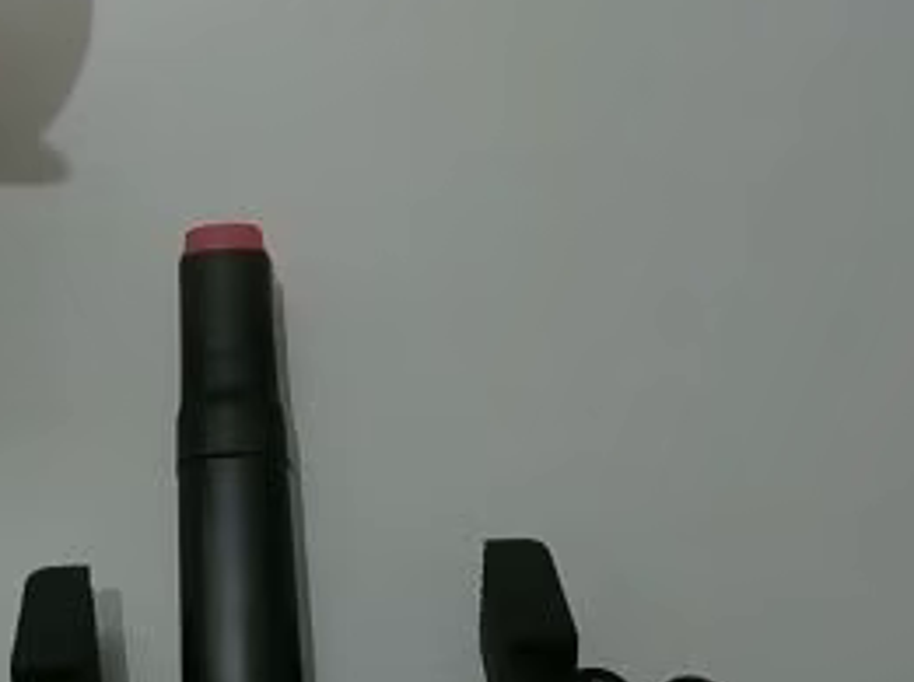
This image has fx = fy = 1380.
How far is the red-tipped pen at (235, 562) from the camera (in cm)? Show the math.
Actual size ≈ 1.7 cm
Opposite edges: (180, 564), (303, 560)
Size in the image = √((303 − 180)² + (564 − 560)²) = 123 px
Distance from the camera = focal length × actual size ÷ size in the image = 1380 × 1.7 ÷ 123 = 19.1 cm
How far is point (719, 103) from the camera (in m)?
0.23
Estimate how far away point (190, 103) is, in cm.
23.4
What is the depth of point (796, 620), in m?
0.19
